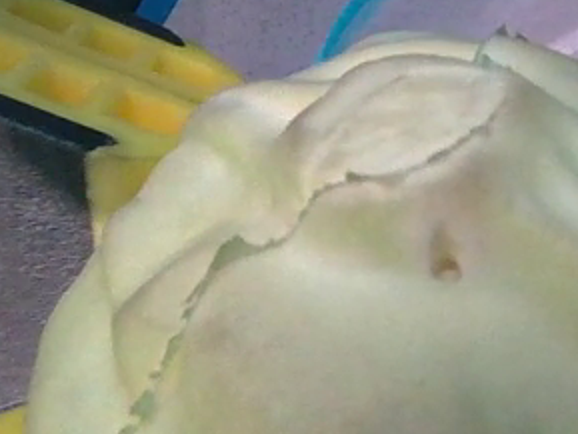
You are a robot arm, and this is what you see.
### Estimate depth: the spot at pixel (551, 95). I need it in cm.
Approx. 7 centimeters.

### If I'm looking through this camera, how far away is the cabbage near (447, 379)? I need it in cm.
Approx. 5 centimeters.

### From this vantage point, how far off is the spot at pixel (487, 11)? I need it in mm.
Approx. 386 millimeters.

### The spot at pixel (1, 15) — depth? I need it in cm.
Approx. 13 centimeters.

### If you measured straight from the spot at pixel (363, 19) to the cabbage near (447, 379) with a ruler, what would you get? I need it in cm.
Approx. 42 centimeters.

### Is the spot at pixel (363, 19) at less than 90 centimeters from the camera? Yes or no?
Yes.

